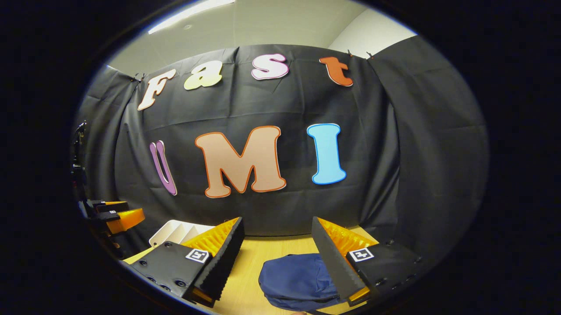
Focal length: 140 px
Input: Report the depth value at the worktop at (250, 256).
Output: 49.4 cm
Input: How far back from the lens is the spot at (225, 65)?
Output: 55.7 cm
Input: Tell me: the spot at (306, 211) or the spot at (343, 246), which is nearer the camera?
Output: The spot at (343, 246)
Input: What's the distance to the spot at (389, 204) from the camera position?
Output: 58.0 cm
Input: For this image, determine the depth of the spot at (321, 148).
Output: 59.1 cm
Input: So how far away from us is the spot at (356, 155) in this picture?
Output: 61.3 cm
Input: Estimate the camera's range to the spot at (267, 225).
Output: 62.5 cm
